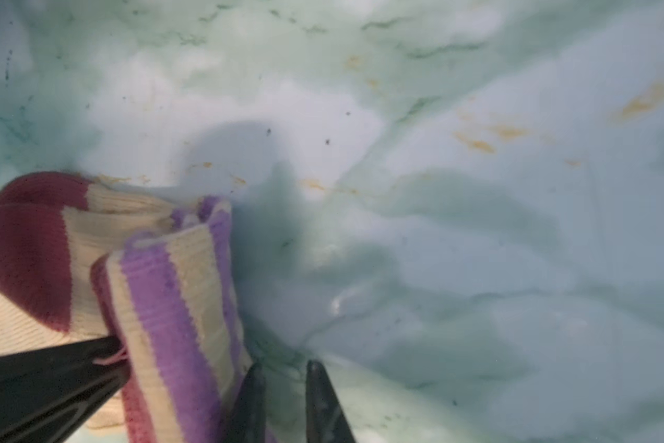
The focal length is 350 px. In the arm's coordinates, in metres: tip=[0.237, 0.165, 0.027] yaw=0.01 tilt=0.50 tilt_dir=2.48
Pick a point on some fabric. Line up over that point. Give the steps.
Fabric: pixel (55, 296)
Going straight down, the gripper lands at: (300, 344)
Gap right in the picture: about -0.097 m
Gap up in the picture: about 0.002 m
Picture right, in the arm's axes = (cos(yaw), sin(yaw)) = (cos(0.01), sin(0.01)) = (1.000, 0.010)
Picture up, in the arm's axes = (-sin(yaw), cos(yaw)) = (-0.010, 1.000)
Move = gap right * picture right + gap up * picture up = -0.097 * (1.000, 0.010) + 0.002 * (-0.010, 1.000) = (-0.097, 0.001) m
Target = tip + move = (0.237, 0.165) + (-0.097, 0.001) = (0.140, 0.166) m
Length of the move = sqrt((-0.097)^2 + 0.001^2) = 0.097 m
Lined up before moving (within 0.02 m)? 0.097 >= 0.02, so no
